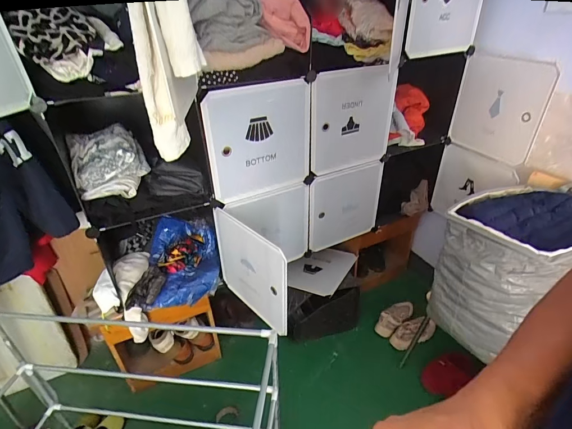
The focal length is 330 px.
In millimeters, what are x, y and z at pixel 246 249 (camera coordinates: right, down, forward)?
(-121, 107, 1012)

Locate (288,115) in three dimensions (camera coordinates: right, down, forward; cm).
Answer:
(0.8, -32.7, 108.3)

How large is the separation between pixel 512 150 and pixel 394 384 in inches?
44.18

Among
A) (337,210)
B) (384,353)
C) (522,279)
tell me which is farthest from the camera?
(384,353)

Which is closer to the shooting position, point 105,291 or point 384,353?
point 105,291

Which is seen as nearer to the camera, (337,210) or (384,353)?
(337,210)

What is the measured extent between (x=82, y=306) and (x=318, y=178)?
971 millimetres

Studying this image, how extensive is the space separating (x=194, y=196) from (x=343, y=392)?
3.646ft

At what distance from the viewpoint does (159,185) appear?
1067 millimetres

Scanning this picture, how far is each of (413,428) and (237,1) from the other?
0.97 meters

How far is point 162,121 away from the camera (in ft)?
1.98

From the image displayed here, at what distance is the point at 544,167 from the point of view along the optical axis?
47.33 inches

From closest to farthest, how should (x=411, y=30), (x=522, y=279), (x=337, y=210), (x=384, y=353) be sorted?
(x=522, y=279)
(x=411, y=30)
(x=337, y=210)
(x=384, y=353)

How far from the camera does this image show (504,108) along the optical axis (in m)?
1.20

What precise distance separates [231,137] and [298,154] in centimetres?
27.8

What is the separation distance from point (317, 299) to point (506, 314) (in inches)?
29.49

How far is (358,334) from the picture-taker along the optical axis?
1657 millimetres

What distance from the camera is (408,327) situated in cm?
161.3

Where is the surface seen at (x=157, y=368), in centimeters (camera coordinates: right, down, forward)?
(-56.8, 67.7, 143.6)

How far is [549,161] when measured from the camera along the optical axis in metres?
1.18

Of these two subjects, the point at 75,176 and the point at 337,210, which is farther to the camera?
the point at 337,210

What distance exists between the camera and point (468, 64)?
123.3 cm

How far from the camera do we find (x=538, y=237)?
92.1 cm
